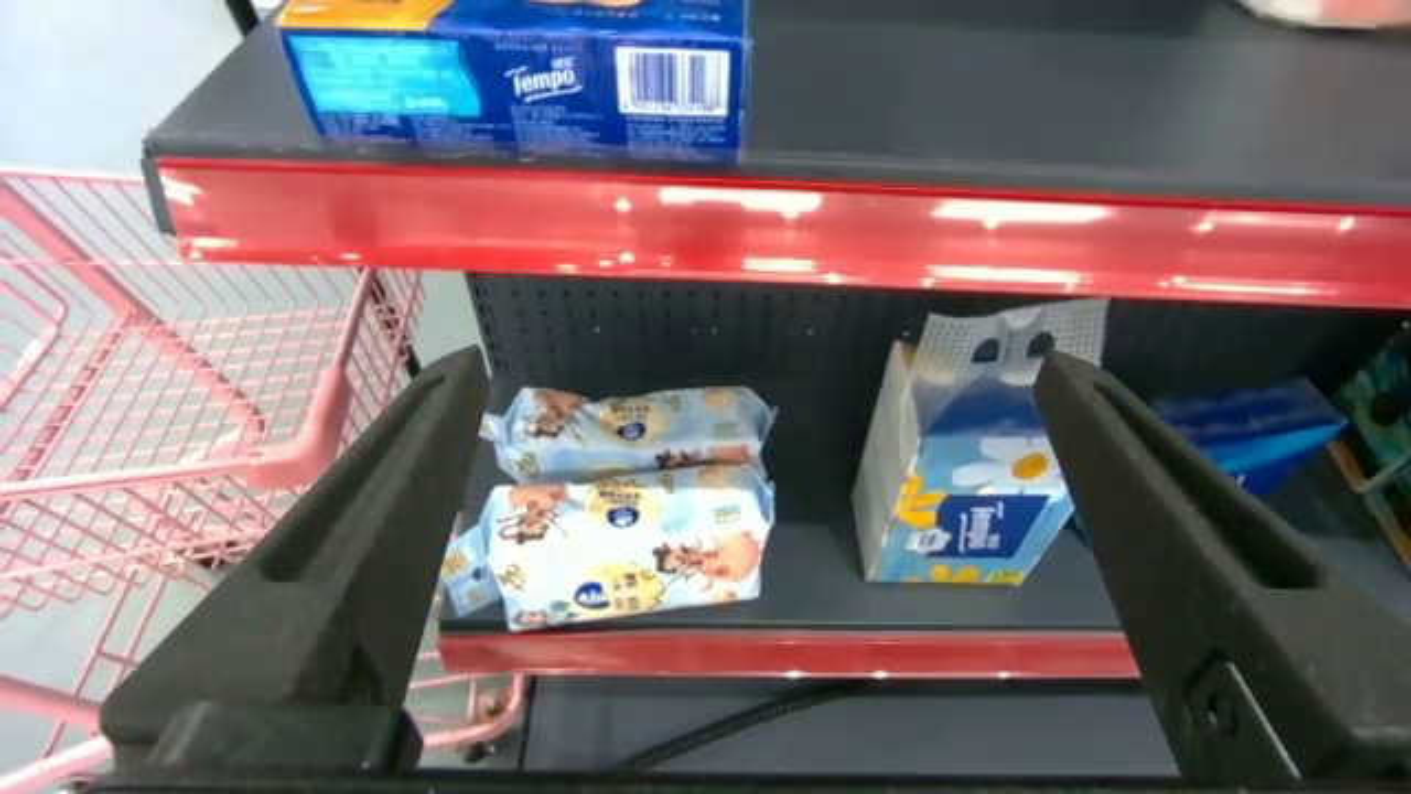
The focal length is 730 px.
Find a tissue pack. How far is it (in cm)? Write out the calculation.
Location: (501, 76)
Endpoints: (296, 80), (744, 80)
Span in the image = 744 - 296 = 448 px
True span ~ 16.1 cm
Distance = focal length * true span / span in the image = 730 * 16.1 / 448 = 26.2 cm
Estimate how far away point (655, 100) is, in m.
0.259
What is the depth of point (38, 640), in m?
1.102
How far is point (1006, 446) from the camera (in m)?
0.493
